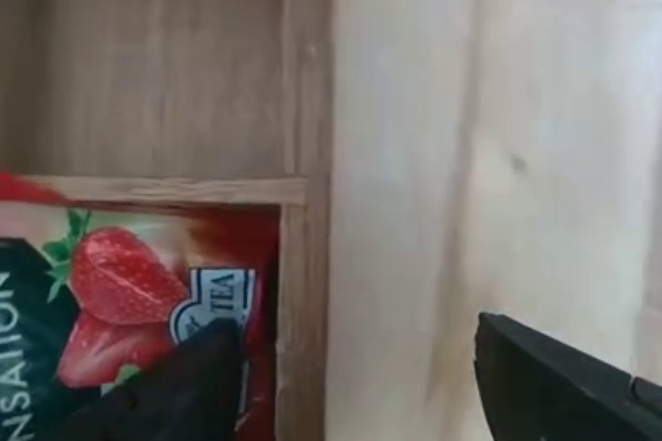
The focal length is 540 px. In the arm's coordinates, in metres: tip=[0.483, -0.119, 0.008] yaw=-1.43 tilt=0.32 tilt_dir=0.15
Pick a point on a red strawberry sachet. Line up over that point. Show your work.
Red strawberry sachet: at (23, 292)
Going straight down, the gripper lands at: (349, 321)
Error right in the image ≈ -0.055 m
Error up in the image ≈ 0.011 m
Image right, in the arm's axes = (cos(yaw), sin(yaw)) = (cos(-1.43), sin(-1.43)) = (0.140, -0.990)
Image up, in the arm's axes = (-sin(yaw), cos(yaw)) = (0.990, 0.140)
Move = error right * image right + error up * image up = -0.055 * (0.140, -0.990) + 0.011 * (0.990, 0.140) = (0.003, 0.056) m
New position = tip + move = (0.483, -0.119) + (0.003, 0.056) = (0.486, -0.063) m
Distance to move = sqrt(0.003^2 + 0.056^2) = 0.056 m
Lined up before the move (within 0.02 m)? 0.056 >= 0.02, so no
